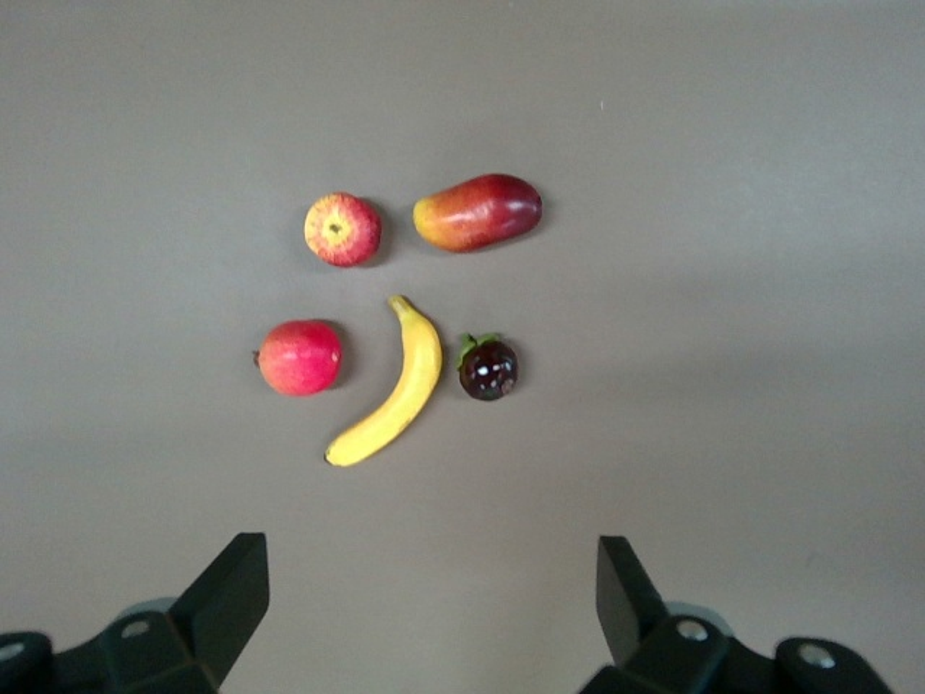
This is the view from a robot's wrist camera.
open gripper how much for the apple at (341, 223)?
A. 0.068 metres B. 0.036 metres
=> A. 0.068 metres
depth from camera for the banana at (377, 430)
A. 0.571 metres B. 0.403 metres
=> A. 0.571 metres
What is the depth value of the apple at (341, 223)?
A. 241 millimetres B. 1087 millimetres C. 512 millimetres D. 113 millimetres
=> C. 512 millimetres
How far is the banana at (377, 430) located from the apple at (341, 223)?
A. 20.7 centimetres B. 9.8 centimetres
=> A. 20.7 centimetres
